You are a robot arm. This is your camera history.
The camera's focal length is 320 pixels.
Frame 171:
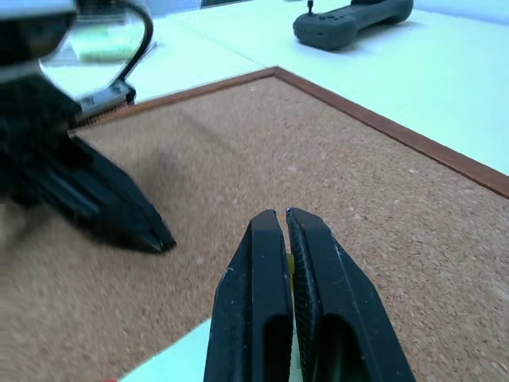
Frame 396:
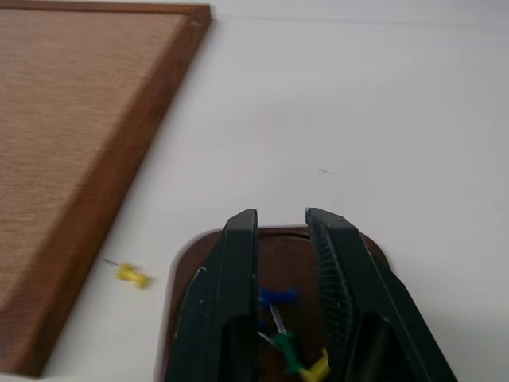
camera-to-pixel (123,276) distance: 13.5 cm
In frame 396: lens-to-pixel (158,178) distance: 17.2 cm
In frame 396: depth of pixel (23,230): 14.0 cm
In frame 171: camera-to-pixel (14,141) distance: 13.4 cm
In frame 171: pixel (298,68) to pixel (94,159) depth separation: 20.0 cm
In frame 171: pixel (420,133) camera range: 23.9 cm
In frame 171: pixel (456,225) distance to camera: 15.9 cm
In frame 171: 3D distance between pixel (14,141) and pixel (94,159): 3.4 cm
